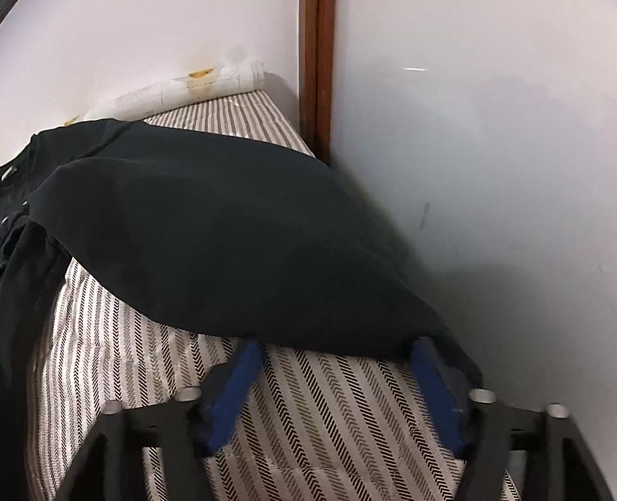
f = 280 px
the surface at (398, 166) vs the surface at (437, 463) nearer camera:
the surface at (437, 463)
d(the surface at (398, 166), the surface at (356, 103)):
13.5 centimetres
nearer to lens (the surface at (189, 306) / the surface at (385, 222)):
the surface at (189, 306)
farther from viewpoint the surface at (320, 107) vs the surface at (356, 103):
the surface at (320, 107)
